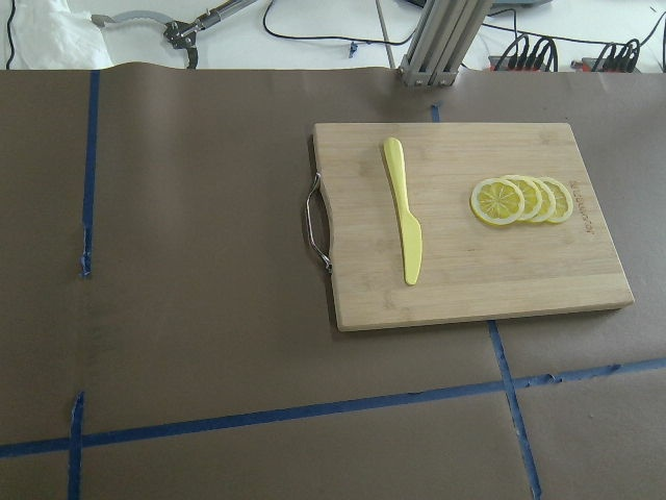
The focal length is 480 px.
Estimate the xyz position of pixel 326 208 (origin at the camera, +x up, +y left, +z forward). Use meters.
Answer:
(0.048, 0.008, 0.530)

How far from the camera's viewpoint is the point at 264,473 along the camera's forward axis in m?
0.42

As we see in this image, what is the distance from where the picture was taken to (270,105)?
1.889 feet

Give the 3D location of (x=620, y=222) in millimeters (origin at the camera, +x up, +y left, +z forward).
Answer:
(37, -350, 590)

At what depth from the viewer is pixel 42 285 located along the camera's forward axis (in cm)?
45.2

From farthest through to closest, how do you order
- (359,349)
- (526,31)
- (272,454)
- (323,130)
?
(526,31), (323,130), (359,349), (272,454)

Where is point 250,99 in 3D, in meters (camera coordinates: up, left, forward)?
(0.182, 0.099, 0.575)

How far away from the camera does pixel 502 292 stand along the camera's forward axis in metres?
0.51

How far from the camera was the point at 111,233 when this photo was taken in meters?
0.48

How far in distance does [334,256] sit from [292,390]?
0.449ft

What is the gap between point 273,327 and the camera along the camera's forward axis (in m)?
0.47

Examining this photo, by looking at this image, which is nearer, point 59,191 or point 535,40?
point 59,191

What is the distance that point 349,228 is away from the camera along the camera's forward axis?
0.51m

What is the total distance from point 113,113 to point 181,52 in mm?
223

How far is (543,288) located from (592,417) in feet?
0.45

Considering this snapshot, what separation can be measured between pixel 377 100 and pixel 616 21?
1.885 ft

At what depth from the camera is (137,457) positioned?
410 mm

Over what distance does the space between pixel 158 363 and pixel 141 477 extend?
95 mm

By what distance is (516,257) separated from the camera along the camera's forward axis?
20.77 inches

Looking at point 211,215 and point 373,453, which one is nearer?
point 373,453

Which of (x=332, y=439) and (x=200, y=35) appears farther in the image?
(x=200, y=35)

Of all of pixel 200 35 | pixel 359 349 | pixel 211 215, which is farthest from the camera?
pixel 200 35

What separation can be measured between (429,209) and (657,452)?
1.100ft
